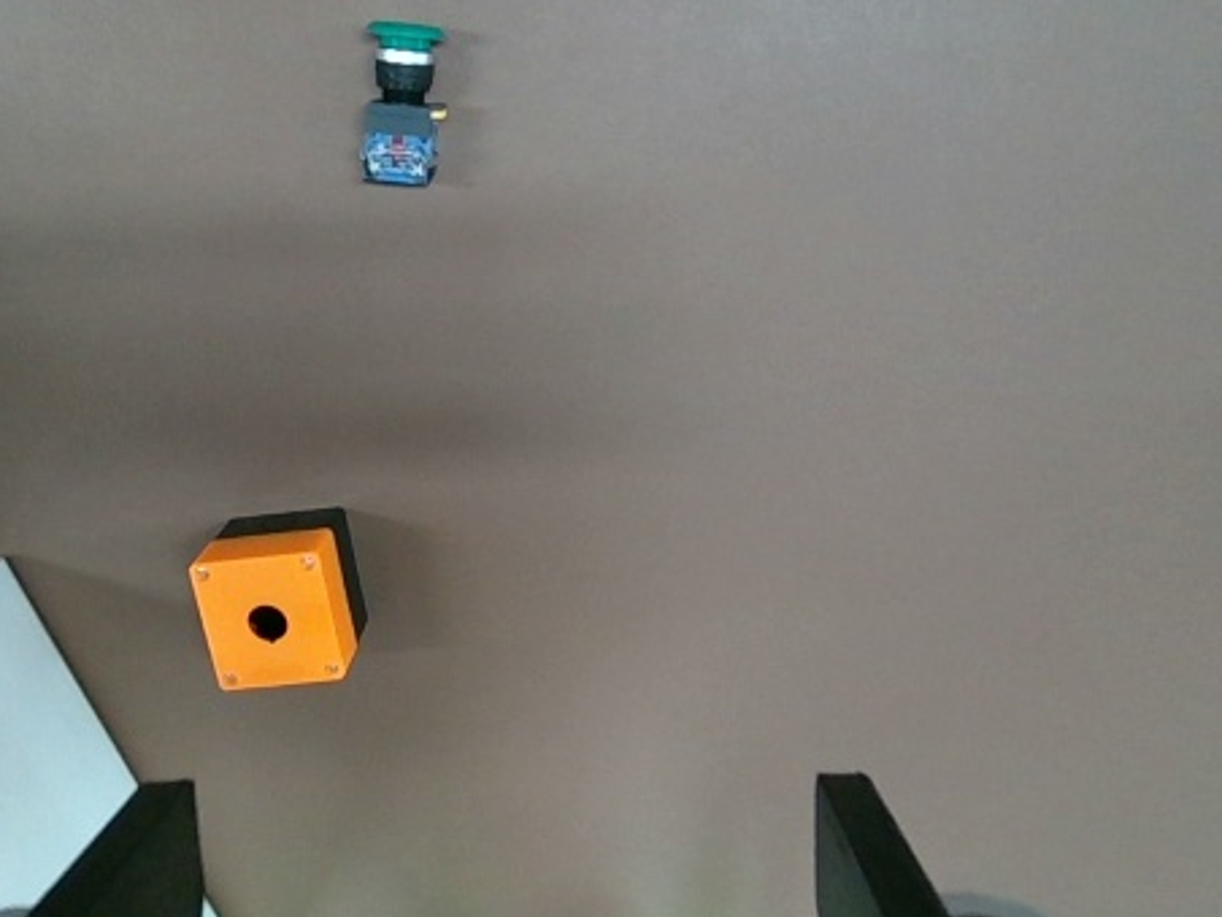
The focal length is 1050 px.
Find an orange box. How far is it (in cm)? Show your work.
Position in the image: (274, 582)
Opposite edges: (268, 515), (287, 681)
Size in the image = sqrt((287 - 268)^2 + (681 - 515)^2) = 167 px
Physical size ≈ 9.7 cm
Depth = focal length * physical size / size in the image = 1050 * 9.7 / 167 = 61.0 cm
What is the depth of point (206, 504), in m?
0.616
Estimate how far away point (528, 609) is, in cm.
63.3
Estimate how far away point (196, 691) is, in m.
0.655
